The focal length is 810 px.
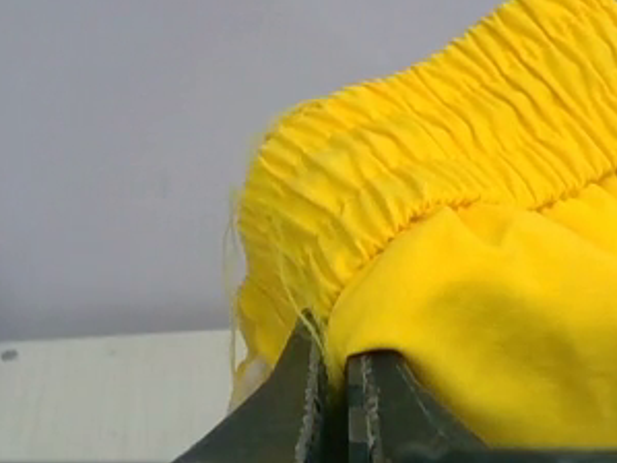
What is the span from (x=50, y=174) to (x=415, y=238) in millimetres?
554

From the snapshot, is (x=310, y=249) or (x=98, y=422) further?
(x=98, y=422)

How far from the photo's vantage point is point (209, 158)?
2.115 feet

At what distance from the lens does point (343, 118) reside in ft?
0.493

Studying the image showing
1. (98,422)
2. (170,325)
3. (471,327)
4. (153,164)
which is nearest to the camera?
(471,327)

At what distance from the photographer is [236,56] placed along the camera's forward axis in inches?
24.04

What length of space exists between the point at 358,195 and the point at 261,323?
3.5 centimetres

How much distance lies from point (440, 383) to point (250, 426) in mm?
41

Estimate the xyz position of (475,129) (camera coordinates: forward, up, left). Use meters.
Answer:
(0.147, 0.019, -0.031)

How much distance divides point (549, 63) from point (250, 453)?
10.3cm

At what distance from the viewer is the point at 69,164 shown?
63.7 centimetres

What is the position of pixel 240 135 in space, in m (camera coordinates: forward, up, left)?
(0.639, 0.075, 0.052)

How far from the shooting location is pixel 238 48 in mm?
607

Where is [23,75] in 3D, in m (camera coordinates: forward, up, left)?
(0.603, 0.113, 0.206)

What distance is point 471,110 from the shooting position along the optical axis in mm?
149

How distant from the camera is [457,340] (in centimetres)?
12.7

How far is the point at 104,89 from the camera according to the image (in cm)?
61.3

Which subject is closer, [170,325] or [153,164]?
[153,164]

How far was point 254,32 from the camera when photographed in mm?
603

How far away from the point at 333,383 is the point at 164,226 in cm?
56.6

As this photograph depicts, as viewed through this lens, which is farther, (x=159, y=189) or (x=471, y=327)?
(x=159, y=189)

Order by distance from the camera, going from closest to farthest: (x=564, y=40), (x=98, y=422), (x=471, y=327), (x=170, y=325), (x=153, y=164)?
(x=471, y=327), (x=564, y=40), (x=98, y=422), (x=153, y=164), (x=170, y=325)

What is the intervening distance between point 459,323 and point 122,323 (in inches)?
23.92
